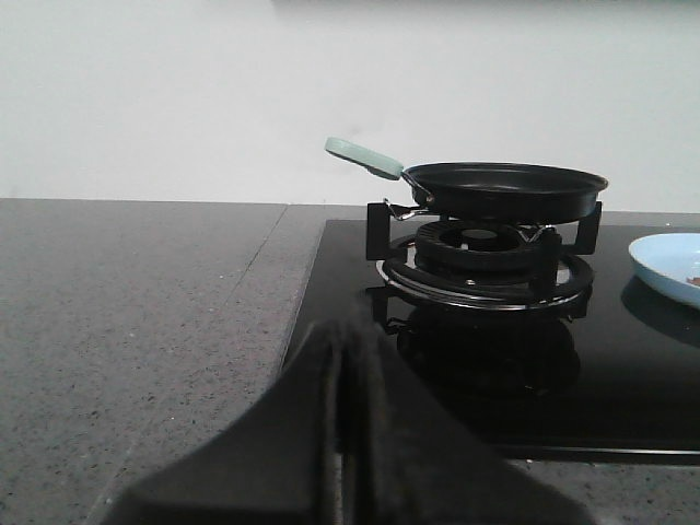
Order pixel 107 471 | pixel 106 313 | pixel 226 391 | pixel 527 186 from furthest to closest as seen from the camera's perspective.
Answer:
pixel 527 186, pixel 106 313, pixel 226 391, pixel 107 471

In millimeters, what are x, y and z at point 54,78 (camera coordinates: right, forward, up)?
(-383, 698, 207)

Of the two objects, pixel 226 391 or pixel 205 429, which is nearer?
pixel 205 429

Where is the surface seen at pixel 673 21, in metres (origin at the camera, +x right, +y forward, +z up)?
(0.396, 0.663, 0.267)

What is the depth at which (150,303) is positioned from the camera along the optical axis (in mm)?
417

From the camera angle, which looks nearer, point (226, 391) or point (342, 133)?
point (226, 391)

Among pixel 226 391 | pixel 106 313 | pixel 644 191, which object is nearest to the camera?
pixel 226 391

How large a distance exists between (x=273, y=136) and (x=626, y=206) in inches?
19.20

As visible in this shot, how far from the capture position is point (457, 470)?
6.4cm

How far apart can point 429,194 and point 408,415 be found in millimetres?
336

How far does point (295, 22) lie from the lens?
672 mm

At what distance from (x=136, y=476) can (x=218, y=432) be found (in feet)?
0.136

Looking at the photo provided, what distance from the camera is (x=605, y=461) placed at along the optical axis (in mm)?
250

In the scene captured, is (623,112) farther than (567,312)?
Yes

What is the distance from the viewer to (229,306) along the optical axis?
1.354 ft

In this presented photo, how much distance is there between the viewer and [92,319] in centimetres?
38.9

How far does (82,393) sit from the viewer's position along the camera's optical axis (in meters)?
0.299

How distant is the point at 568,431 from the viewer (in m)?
0.267

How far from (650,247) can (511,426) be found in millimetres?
323

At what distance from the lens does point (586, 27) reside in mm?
667

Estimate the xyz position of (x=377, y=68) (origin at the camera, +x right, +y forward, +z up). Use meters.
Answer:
(0.035, 0.687, 0.217)

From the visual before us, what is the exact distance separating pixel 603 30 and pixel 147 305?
24.22 inches

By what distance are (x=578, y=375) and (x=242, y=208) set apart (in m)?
0.507
